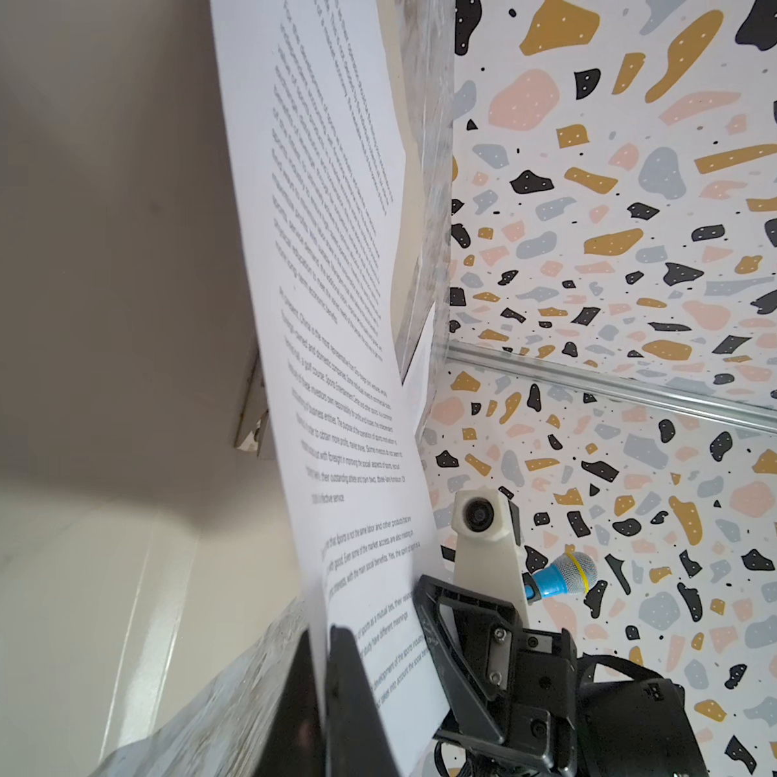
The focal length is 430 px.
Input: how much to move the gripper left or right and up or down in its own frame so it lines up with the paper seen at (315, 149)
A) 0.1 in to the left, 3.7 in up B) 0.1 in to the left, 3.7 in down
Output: A)
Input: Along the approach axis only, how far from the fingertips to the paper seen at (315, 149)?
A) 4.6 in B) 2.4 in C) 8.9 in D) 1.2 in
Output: A)
